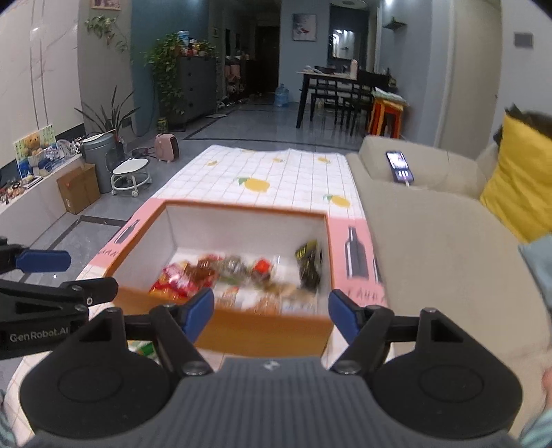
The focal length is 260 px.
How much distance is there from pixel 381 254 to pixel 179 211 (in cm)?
42.5

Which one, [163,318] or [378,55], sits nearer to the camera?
[163,318]

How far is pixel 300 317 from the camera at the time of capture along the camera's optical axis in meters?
0.256

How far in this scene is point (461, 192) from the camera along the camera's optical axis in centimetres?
84.4

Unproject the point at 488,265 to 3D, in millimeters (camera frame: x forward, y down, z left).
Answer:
(475, 80, -539)

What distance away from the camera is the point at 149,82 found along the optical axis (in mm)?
2350

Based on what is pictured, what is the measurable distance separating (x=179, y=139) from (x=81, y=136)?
1.187 meters

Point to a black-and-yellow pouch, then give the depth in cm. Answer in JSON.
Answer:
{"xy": [308, 263], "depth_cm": 41.7}

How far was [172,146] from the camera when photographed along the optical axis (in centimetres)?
195.9

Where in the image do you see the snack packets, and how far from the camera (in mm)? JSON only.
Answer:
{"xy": [193, 279], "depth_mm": 403}

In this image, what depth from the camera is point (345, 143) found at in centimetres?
270.4

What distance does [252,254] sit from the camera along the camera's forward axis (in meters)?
0.494

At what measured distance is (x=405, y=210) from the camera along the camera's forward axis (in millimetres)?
683

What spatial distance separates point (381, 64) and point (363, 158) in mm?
3336

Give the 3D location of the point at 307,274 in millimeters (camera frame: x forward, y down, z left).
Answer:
(410, 65, -57)

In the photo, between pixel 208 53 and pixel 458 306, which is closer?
pixel 458 306

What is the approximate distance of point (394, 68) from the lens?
259.2 cm

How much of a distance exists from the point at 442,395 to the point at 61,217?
196.7cm
